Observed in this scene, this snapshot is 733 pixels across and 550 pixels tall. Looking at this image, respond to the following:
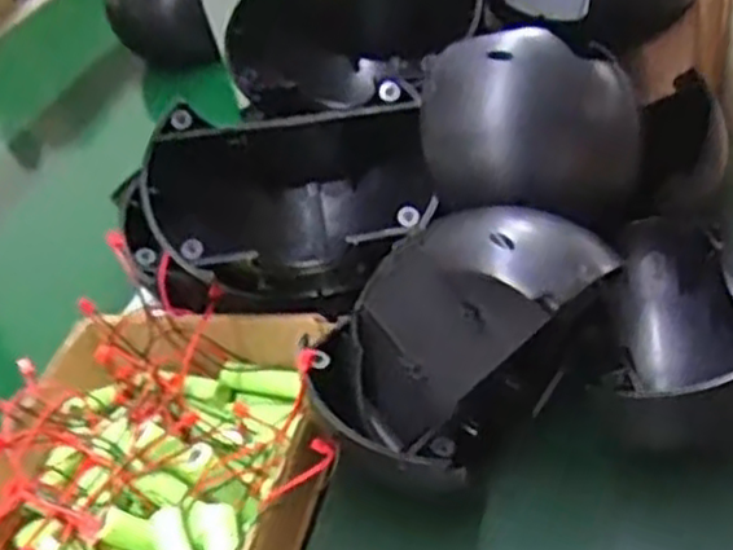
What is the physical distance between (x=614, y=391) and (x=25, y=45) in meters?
1.004

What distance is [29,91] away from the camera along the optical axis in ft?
3.799

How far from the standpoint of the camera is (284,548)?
1.118 feet

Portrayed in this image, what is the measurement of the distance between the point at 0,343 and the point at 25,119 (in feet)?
0.996

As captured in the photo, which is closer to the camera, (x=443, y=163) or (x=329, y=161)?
(x=443, y=163)

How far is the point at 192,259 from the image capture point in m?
0.397

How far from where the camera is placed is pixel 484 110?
0.387 metres

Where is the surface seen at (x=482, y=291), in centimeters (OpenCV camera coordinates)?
(4.4, 0.7, 32.7)

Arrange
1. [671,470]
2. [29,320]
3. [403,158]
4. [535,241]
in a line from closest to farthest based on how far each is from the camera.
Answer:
[535,241] → [671,470] → [403,158] → [29,320]

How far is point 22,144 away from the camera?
1174 mm

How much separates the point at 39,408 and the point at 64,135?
0.835m

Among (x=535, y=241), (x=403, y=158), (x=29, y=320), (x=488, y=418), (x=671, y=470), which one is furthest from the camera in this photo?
(x=29, y=320)

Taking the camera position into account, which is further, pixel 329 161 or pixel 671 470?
pixel 329 161

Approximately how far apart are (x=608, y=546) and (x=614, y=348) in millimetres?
100

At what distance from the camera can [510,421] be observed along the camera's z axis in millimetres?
401

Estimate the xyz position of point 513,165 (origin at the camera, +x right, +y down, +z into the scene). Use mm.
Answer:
(67, -50, 395)

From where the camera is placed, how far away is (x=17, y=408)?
1.385 feet

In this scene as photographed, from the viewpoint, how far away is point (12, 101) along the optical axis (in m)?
1.152

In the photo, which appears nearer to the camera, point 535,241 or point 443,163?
point 535,241

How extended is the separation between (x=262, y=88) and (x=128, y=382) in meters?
0.160

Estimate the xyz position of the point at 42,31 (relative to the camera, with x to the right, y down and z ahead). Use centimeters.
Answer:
(-38.0, -28.5, 114.1)

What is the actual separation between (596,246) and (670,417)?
74 millimetres

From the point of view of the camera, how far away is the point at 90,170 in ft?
3.994
